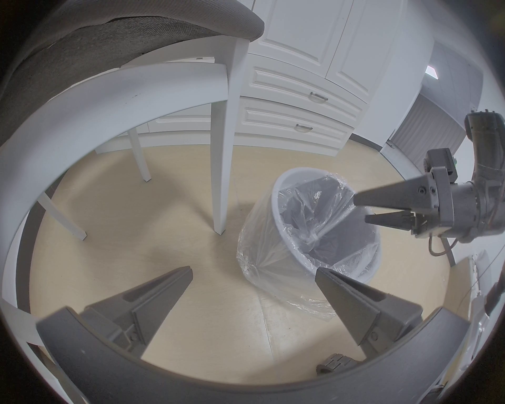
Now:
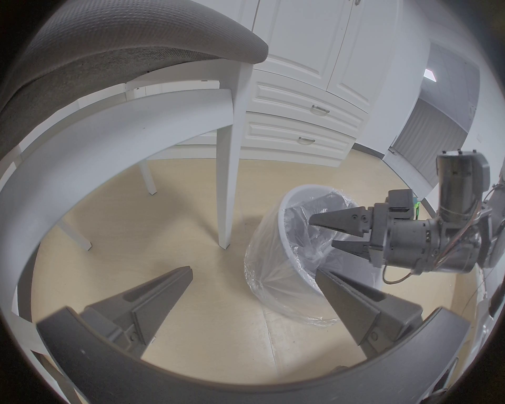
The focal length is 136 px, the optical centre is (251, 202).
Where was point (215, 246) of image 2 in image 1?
[210, 231]
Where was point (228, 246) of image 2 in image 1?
[224, 231]
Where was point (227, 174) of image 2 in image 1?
[221, 153]
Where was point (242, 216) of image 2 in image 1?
[237, 202]
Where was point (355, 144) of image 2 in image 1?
[353, 135]
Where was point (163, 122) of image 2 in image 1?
[155, 91]
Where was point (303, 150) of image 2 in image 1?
[301, 137]
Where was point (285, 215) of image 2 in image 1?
[279, 196]
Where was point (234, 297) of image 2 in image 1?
[229, 283]
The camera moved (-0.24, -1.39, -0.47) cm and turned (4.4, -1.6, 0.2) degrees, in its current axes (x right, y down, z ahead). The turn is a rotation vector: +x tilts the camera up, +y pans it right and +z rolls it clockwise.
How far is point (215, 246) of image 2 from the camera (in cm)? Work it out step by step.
Same point in image 1: (210, 231)
Lens distortion: small
Corrected for the turn = (210, 231) rotated by (-4.4, 1.6, -0.2) degrees = (213, 242)
Disparity in y = 242 - 246 = -4 px, too small to triangulate
Depth by eye: about 39.8 cm
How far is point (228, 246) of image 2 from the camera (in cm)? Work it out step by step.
Same point in image 1: (224, 231)
Lens distortion: small
Corrected for the turn = (224, 231) rotated by (-4.4, 1.6, -0.2) degrees = (228, 242)
Disparity in y = 242 - 246 = -4 px, too small to triangulate
Depth by eye: about 40.5 cm
